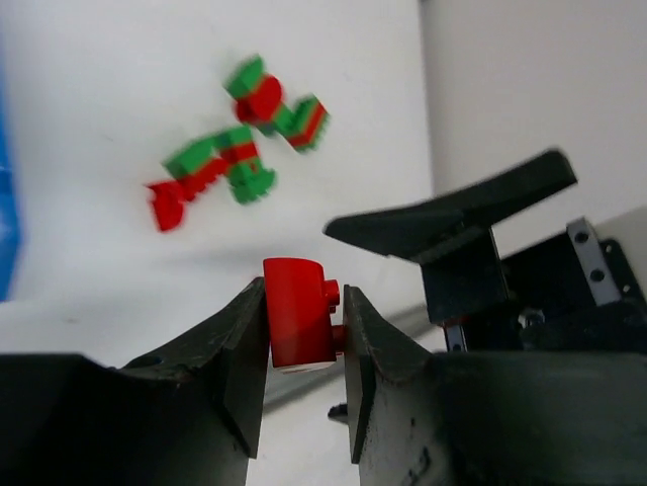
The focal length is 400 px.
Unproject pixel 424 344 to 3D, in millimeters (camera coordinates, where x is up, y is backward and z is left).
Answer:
(-192, -778, -197)

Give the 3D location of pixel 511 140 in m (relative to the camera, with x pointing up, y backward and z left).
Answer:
(0.214, -0.795, -0.378)

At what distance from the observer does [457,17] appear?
0.86 m

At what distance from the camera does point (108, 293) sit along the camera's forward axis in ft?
1.14

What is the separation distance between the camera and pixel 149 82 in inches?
15.17

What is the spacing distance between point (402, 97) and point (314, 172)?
12.97 inches

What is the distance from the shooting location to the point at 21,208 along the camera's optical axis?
30.2cm

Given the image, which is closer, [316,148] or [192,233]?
[192,233]

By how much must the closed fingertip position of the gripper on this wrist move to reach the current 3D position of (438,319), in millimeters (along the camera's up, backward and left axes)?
(-25, -80, -72)

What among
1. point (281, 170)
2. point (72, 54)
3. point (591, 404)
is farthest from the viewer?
point (281, 170)

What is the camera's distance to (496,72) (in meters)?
0.81

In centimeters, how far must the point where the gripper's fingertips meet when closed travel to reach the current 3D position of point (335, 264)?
44.2

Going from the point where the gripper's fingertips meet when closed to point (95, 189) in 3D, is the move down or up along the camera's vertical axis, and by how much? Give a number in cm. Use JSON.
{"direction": "up", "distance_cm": 6.6}

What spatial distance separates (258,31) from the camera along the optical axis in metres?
0.50

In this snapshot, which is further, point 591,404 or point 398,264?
point 398,264

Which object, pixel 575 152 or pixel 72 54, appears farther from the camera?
pixel 575 152

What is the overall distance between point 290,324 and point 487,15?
922 mm

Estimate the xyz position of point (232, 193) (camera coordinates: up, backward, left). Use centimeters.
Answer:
(6.0, -45.5, 10.5)

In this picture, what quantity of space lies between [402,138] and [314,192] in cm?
29.7

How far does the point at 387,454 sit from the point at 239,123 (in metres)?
0.46

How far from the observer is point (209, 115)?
43.7 cm

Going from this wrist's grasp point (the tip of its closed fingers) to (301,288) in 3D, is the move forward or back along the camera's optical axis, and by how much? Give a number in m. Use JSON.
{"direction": "back", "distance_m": 0.021}

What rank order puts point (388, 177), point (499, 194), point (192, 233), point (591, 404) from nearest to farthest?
point (591, 404) → point (499, 194) → point (192, 233) → point (388, 177)

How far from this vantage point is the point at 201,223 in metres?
0.42

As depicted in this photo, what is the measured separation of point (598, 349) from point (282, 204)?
40.1 cm

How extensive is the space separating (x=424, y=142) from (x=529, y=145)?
20.3cm

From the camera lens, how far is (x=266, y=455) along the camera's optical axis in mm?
466
